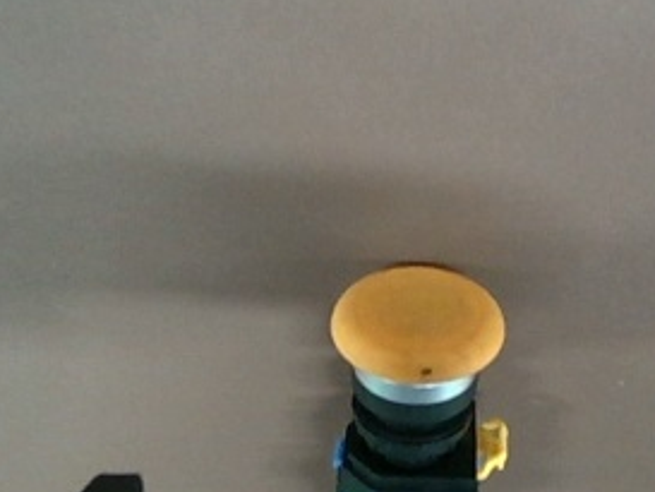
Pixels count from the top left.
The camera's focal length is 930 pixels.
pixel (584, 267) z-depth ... 22 cm.
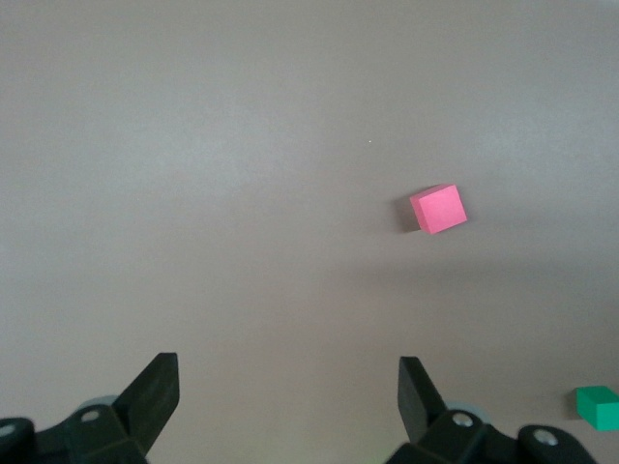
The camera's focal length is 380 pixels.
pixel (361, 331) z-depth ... 66 cm.
